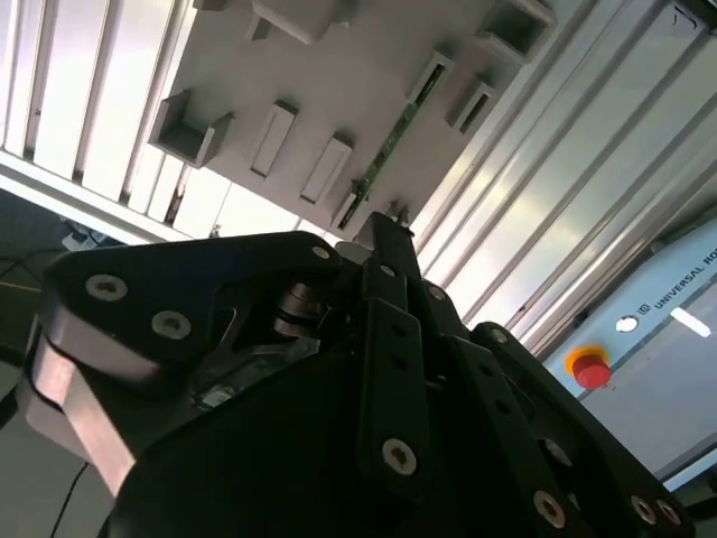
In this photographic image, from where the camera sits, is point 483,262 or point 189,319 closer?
point 189,319

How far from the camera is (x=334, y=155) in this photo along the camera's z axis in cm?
32.7

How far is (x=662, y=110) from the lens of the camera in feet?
1.035

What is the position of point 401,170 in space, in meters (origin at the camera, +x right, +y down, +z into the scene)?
(0.034, -0.072, 0.340)

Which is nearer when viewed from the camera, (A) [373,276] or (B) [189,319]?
(B) [189,319]

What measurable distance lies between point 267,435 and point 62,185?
0.390 m

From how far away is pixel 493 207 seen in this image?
1.182ft

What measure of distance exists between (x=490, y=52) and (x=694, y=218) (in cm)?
21.8

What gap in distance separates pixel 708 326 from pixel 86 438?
0.459 m

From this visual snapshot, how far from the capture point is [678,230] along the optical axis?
356mm

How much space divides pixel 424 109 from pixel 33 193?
329mm

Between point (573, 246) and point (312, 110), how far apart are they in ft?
0.792

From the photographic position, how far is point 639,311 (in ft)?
1.190

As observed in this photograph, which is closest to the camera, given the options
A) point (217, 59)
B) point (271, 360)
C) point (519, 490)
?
point (519, 490)

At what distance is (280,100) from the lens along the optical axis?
317mm

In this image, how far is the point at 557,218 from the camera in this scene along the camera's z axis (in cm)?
36.2

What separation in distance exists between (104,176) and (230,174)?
0.358 ft

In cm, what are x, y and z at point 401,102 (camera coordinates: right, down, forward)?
(3.2, -11.6, 31.4)

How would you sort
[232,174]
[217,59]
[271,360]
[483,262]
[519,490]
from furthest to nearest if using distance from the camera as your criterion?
[483,262], [232,174], [217,59], [271,360], [519,490]

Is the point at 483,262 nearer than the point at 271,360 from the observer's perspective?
No

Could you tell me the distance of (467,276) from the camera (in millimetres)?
395

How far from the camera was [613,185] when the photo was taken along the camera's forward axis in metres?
0.345

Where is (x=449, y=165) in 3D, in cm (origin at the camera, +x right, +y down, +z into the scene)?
(7.0, -7.6, 33.6)
